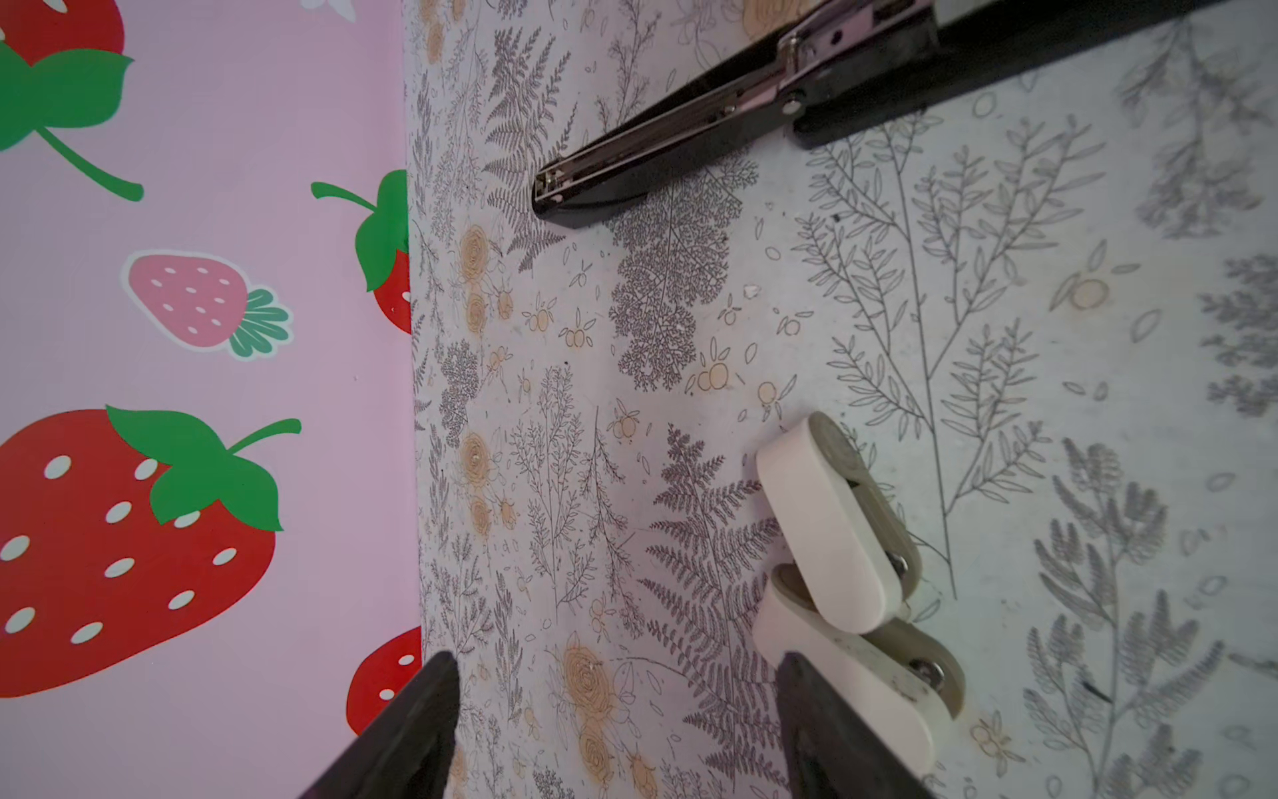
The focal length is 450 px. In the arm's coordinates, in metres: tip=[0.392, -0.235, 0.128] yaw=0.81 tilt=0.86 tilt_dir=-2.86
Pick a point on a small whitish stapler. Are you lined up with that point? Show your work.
Small whitish stapler: at (832, 603)
Spot straight below the gripper: (824, 539)
Error right in the picture ≈ 0.017 m
Error up in the picture ≈ -0.006 m
Picture right, in the arm's axes = (cos(yaw), sin(yaw)) = (cos(0.81), sin(0.81)) = (0.689, 0.724)
Picture up, in the arm's axes = (-sin(yaw), cos(yaw)) = (-0.724, 0.689)
Move = error right × picture right + error up × picture up = 0.017 × (0.689, 0.724) + (-0.006) × (-0.724, 0.689) = (0.016, 0.008) m
Target = tip + move = (0.392, -0.235) + (0.016, 0.008) = (0.408, -0.227) m
Length of the move = √(0.016² + 0.008²) = 0.018 m
Lined up (within 0.02 m)? 0.018 < 0.02, so yes
